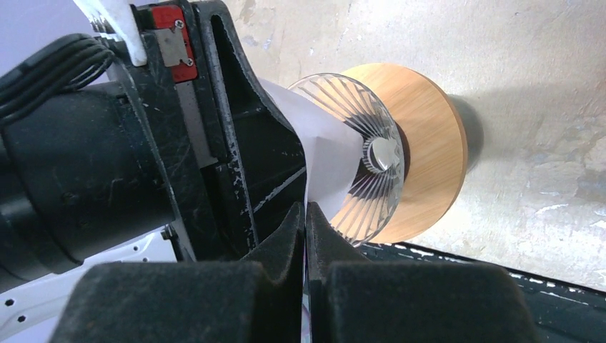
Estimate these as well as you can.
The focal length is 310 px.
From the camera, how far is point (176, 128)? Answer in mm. Approx. 90mm
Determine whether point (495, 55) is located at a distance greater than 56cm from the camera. Nope
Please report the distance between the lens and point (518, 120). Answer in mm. Approx. 267mm
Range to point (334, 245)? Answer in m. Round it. Approx. 0.09m
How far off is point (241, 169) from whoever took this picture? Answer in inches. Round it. Approx. 5in
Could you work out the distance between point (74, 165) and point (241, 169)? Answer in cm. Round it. Approx. 5cm
